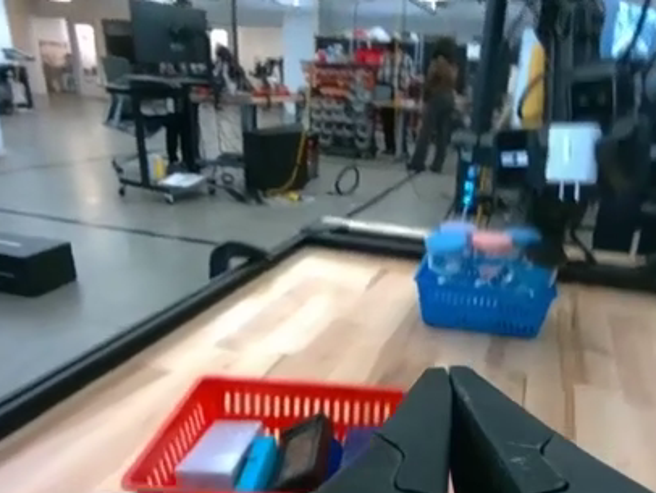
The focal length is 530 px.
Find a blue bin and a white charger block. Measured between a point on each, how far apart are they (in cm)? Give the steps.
Blue bin: at (501, 309), depth ≈ 56.0 cm
White charger block: at (574, 138), depth ≈ 43.2 cm
Difference in the image plane ≈ 15.0 cm
Depth difference = 56.0 - 43.2 = 12.8 cm
Distance = √(difference in the image plane² + depth difference²) = √(15.0² + 12.8²) = 19.7 cm
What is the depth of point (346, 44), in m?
4.813
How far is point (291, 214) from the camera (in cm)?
407.1
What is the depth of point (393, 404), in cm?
36.2
